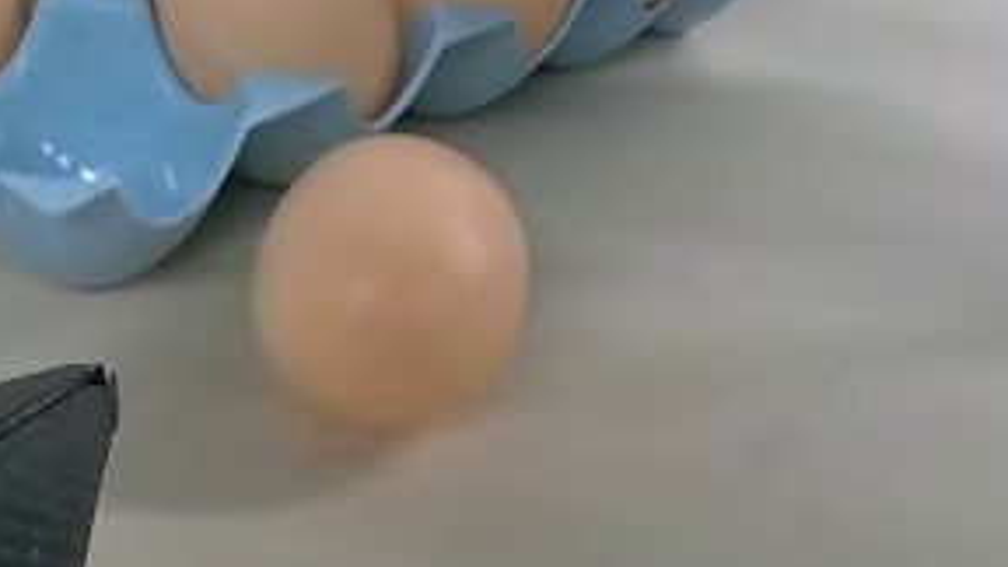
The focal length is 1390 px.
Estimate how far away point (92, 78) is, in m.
0.221
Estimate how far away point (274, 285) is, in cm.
19.4
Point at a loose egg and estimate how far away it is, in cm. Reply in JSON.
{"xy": [386, 278], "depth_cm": 18.7}
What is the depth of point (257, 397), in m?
0.211
